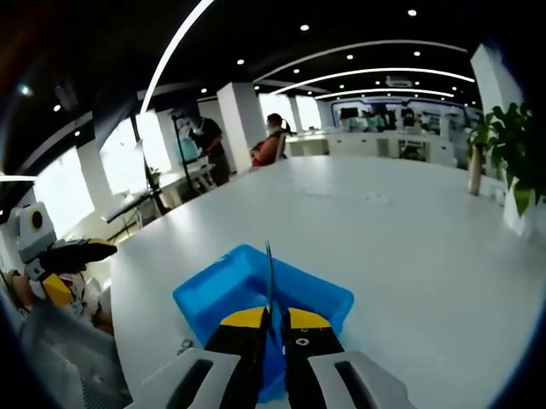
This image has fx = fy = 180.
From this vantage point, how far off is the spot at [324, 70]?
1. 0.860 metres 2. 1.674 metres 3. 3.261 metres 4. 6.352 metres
3. 3.261 metres
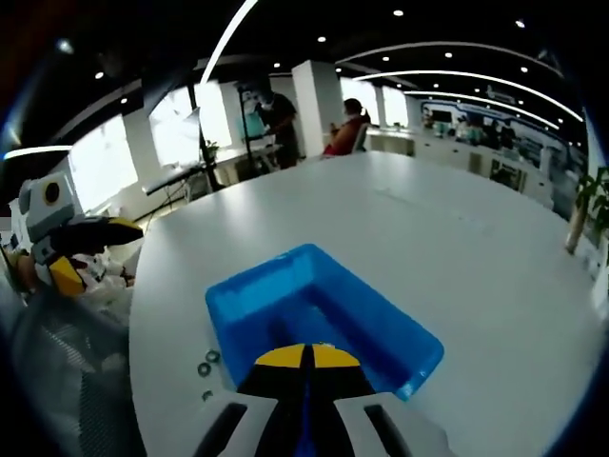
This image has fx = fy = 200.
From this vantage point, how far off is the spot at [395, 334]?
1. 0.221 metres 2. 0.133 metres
2. 0.133 metres
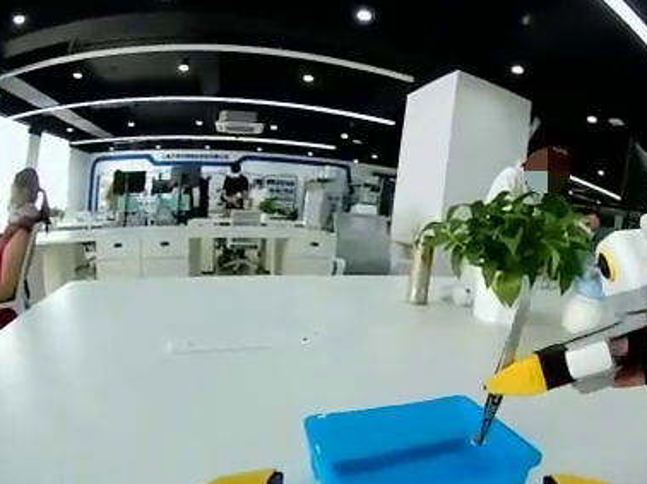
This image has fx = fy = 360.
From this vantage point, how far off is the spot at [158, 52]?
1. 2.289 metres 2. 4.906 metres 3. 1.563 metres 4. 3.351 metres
4. 3.351 metres
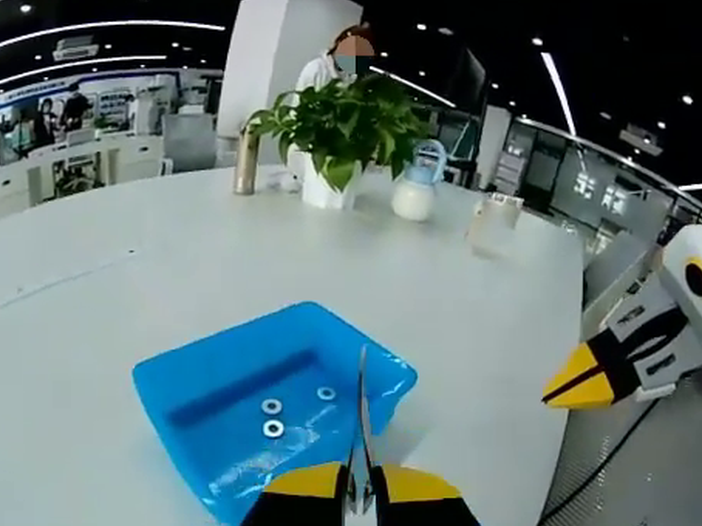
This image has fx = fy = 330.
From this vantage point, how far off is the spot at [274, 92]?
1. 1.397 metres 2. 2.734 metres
2. 2.734 metres
